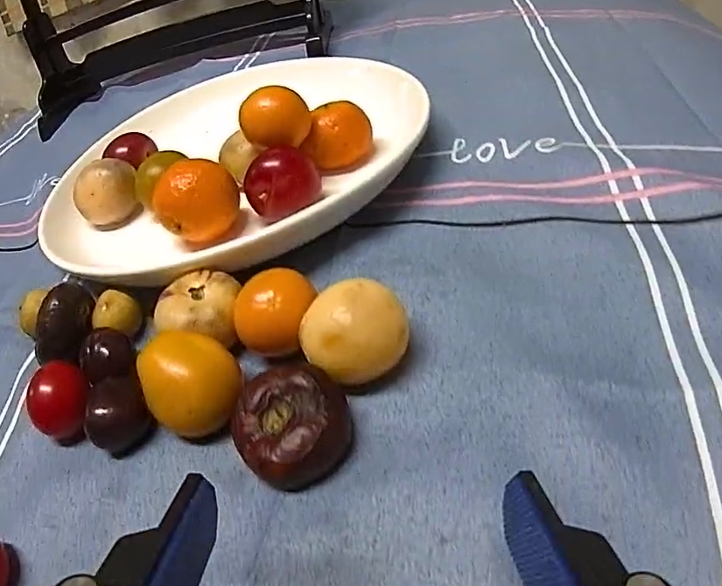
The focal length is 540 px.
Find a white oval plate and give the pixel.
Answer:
(80, 251)

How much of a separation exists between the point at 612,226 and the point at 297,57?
417 millimetres

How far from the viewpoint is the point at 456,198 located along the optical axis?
0.274 metres

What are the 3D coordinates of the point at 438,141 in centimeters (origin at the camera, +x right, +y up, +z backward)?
(4.7, 9.5, -32.3)

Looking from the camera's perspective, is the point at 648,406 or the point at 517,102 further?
the point at 517,102

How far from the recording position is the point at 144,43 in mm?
560

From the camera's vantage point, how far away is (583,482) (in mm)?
153

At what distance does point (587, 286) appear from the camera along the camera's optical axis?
0.213m

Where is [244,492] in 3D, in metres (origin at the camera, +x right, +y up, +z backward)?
(-0.040, -0.068, -0.173)

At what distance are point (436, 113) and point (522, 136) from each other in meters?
0.069

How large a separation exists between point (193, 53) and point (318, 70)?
0.316 meters

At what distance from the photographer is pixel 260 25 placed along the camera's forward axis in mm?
548

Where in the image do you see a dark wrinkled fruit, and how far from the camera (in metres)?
(291, 427), 0.169 metres

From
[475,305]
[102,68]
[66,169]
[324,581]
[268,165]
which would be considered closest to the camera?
[324,581]

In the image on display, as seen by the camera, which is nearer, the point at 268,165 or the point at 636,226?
the point at 636,226

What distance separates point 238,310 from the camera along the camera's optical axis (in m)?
0.208

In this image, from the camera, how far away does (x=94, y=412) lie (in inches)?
7.32

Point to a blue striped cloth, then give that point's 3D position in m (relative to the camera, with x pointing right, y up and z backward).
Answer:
(676, 344), at (0.123, -0.017, -0.184)

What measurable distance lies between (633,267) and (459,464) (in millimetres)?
121

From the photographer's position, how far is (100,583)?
7.0cm
